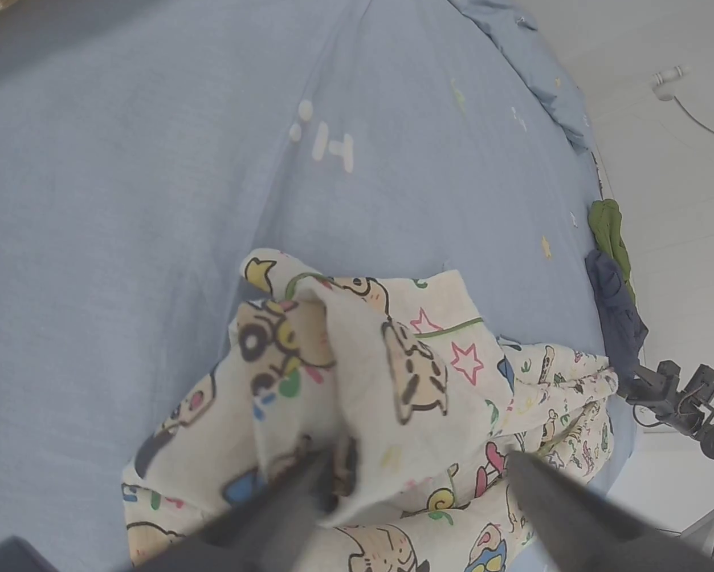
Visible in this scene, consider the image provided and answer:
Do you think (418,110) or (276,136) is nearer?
(276,136)

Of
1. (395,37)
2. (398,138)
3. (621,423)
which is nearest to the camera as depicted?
(398,138)

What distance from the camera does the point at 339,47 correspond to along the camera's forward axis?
19.9cm

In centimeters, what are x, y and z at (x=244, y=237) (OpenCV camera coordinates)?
(-5.2, -2.2, 13.4)

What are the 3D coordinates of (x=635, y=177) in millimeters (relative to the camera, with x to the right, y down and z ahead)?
(1013, -439, 764)

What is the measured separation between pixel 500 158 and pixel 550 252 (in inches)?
5.96

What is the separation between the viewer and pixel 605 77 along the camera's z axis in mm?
995

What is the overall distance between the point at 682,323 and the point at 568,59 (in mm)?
1618

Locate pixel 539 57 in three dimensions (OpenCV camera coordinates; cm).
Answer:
(40.5, -56.9, 52.1)

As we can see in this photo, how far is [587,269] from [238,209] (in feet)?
2.012

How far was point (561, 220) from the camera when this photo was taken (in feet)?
1.403

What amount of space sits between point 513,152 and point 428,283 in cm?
30.5

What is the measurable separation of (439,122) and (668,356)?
100.7 cm

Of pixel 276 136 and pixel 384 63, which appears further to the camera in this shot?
pixel 384 63

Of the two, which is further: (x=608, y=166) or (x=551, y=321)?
(x=608, y=166)

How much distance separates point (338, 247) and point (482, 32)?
0.612 meters

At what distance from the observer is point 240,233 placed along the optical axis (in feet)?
0.438

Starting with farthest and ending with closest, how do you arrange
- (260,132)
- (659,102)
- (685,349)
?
(659,102), (685,349), (260,132)

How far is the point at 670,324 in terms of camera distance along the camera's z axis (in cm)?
59.2

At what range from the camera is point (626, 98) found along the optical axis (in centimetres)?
82.5

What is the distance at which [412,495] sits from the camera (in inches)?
5.24

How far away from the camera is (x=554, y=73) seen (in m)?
0.554

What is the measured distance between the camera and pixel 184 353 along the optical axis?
0.111 meters
